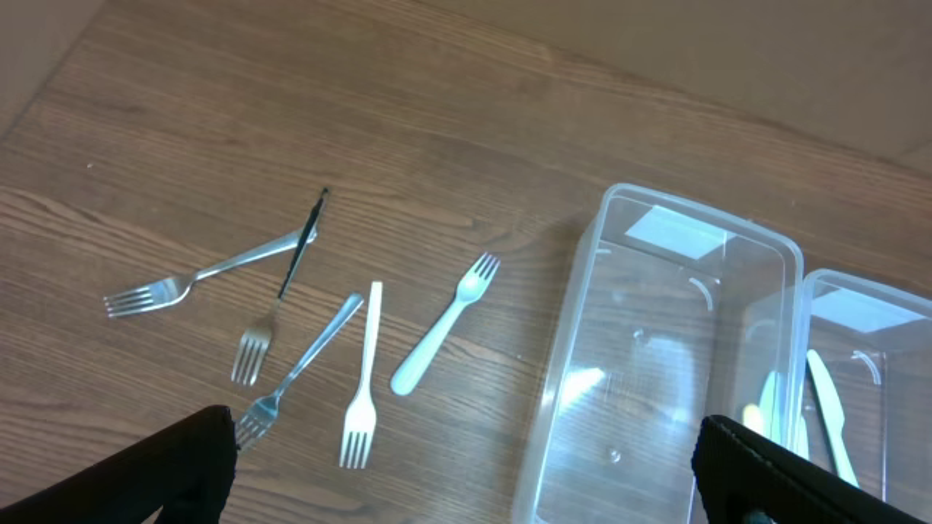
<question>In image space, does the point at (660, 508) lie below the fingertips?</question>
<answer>Yes.</answer>
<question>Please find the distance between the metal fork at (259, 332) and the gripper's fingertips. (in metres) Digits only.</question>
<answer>0.390</answer>
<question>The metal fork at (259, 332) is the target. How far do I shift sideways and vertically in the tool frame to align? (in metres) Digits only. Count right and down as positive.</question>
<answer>(-0.191, 0.176)</answer>
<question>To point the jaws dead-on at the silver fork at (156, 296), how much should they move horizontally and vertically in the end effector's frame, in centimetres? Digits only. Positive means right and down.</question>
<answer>(-28.8, 14.6)</answer>
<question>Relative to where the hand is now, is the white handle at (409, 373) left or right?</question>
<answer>left</answer>
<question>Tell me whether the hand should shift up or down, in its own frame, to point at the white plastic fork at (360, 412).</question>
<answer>down</answer>
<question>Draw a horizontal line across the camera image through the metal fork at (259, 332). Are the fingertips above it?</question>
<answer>No.</answer>
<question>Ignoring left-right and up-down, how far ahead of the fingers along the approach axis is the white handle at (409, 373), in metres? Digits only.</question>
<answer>0.278</answer>
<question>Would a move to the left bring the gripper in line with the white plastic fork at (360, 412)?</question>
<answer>Yes.</answer>
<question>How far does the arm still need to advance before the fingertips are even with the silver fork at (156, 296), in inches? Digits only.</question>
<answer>12.0</answer>
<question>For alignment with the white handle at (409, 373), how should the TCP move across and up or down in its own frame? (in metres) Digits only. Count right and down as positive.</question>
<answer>(-0.054, 0.212)</answer>
